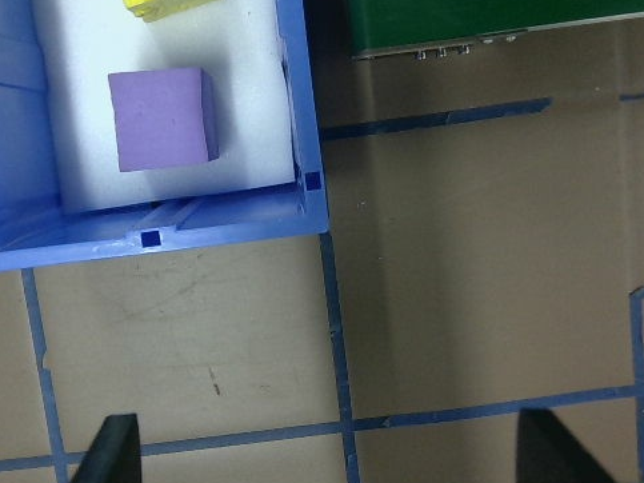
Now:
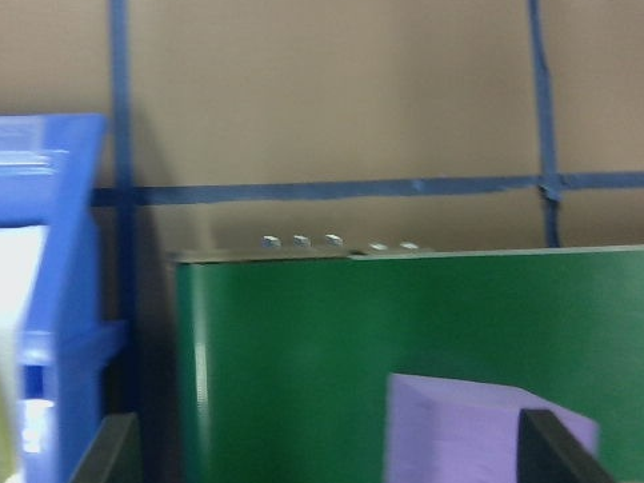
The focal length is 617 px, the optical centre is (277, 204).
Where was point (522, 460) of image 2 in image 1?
on the gripper
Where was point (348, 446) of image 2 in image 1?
out of view
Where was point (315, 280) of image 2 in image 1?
out of view
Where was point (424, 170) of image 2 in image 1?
out of view
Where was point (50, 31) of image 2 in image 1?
out of view
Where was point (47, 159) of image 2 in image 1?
out of view
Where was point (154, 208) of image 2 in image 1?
out of view
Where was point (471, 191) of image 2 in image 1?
out of view
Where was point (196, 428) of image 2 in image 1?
out of view
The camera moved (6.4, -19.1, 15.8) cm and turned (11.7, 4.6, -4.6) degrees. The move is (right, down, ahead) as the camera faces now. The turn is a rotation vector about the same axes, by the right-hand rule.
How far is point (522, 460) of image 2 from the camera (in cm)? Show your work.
Match in image 1: it moves with the camera, so can't triangulate
Depth ≈ 13.8 cm
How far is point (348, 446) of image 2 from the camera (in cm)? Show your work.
Match in image 1: out of view, so can't triangulate
Depth ≈ 27.5 cm
